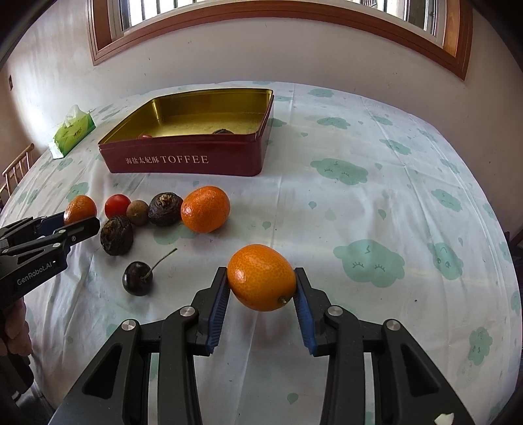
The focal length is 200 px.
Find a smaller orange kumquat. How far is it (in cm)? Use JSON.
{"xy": [261, 277], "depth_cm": 9.8}
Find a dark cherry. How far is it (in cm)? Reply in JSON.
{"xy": [137, 278], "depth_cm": 12.5}
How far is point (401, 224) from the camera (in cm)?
17.6
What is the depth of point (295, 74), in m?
0.52
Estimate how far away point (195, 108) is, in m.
0.32
